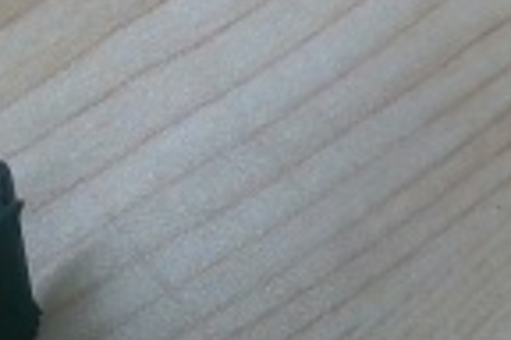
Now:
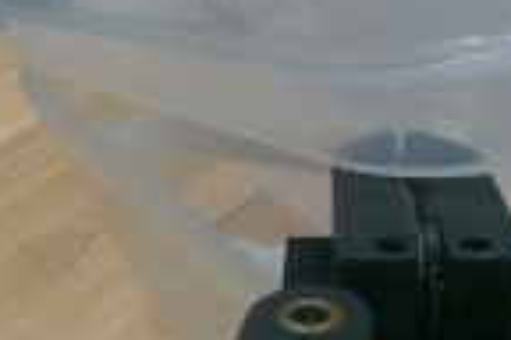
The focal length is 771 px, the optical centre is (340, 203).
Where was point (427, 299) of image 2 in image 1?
moved
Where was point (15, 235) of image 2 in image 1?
out of view
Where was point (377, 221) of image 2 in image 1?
on the gripper
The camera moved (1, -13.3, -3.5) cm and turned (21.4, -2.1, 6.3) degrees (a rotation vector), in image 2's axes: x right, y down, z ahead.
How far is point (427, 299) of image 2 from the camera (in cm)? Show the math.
In image 1: it moved, so can't triangulate
Depth ≈ 8.8 cm
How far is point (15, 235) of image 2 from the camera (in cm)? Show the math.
In image 1: out of view, so can't triangulate
Depth ≈ 29.9 cm
